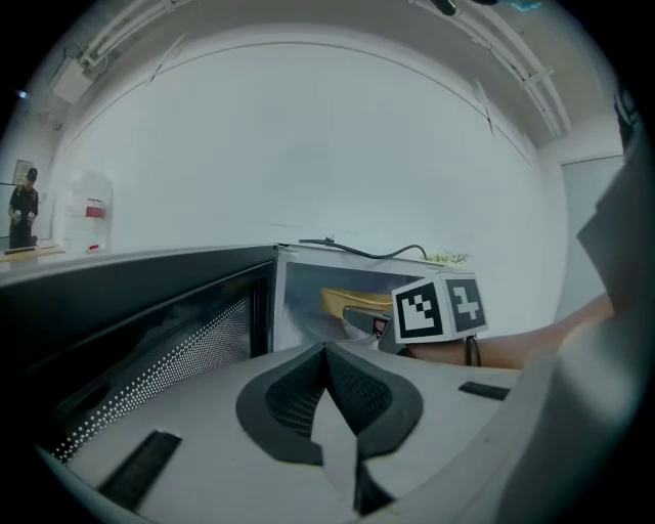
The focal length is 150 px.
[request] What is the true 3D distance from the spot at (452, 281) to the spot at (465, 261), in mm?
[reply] 684
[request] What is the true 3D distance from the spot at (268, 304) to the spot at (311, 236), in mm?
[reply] 386
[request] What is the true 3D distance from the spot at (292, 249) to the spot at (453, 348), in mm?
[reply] 262
